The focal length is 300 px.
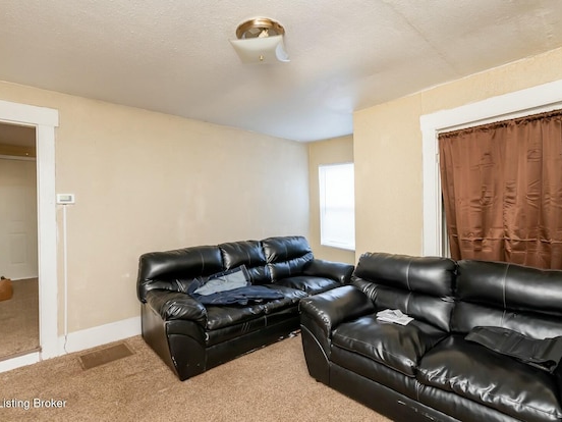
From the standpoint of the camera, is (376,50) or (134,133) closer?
(376,50)

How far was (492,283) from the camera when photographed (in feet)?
6.52

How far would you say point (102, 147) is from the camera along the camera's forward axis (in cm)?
303

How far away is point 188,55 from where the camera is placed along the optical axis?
2089 millimetres

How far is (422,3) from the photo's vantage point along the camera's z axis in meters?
1.60

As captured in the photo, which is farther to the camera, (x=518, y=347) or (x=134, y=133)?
(x=134, y=133)

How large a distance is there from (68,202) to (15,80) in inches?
42.2

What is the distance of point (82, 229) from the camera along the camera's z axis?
9.55 feet

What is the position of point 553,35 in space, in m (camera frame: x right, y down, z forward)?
(1.78, -1.15, 1.93)

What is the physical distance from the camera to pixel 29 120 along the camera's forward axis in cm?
260

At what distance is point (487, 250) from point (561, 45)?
1564 mm

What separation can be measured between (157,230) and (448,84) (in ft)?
10.8

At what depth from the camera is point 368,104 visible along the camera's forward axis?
320 cm

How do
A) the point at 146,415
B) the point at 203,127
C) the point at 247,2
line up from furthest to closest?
the point at 203,127 → the point at 146,415 → the point at 247,2

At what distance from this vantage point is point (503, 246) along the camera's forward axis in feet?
8.00

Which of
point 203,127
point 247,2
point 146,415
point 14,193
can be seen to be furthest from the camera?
point 14,193

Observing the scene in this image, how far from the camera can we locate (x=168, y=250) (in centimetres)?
346

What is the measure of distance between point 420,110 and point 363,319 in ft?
6.67

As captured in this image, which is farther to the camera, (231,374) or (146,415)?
(231,374)

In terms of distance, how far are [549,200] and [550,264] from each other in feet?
1.57

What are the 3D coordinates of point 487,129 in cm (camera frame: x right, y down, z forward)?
(172, -68, 248)

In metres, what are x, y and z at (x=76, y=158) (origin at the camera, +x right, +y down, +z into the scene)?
(-1.95, -0.50, 2.87)

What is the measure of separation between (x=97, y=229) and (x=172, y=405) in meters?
1.85
